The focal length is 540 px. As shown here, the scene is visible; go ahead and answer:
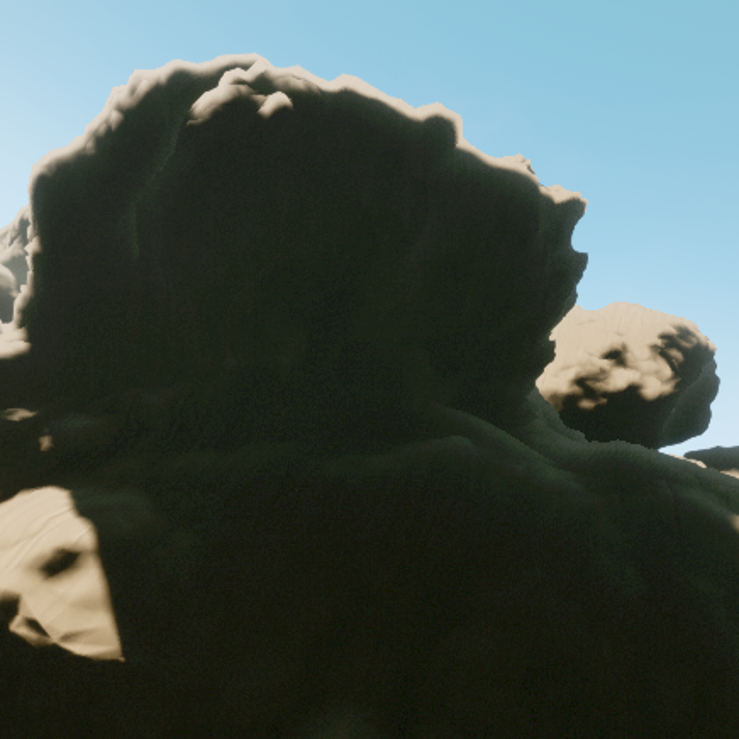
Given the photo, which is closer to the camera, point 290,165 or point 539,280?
point 290,165

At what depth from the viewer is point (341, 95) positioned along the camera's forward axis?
3116cm

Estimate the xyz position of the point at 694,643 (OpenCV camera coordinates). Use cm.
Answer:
(1310, 1107, 2119)

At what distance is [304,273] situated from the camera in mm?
30240

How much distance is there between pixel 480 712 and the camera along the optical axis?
797 inches

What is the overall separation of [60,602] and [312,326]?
58.1ft

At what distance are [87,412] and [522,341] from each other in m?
27.3

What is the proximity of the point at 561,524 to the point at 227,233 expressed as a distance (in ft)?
73.6

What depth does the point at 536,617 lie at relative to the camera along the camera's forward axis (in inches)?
871

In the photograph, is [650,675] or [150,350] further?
[150,350]

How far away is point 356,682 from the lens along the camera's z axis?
2275cm

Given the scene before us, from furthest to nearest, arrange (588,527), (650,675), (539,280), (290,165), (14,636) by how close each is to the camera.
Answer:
(539,280) → (290,165) → (588,527) → (650,675) → (14,636)

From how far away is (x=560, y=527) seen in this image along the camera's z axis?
2575 centimetres

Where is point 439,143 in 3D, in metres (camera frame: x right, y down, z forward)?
(4.14, -13.29, 33.64)

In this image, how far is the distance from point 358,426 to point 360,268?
357 inches

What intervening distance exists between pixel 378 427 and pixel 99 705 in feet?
62.9

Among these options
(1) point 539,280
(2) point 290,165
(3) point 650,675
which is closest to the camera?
(3) point 650,675

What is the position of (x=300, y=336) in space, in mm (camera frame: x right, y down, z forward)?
(-3955, -1811, 31305)

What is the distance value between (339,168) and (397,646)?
24.5 m

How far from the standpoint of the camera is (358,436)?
1247 inches

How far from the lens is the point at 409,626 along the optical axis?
2491 centimetres

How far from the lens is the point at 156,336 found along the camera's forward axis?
106ft

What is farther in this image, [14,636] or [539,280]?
[539,280]
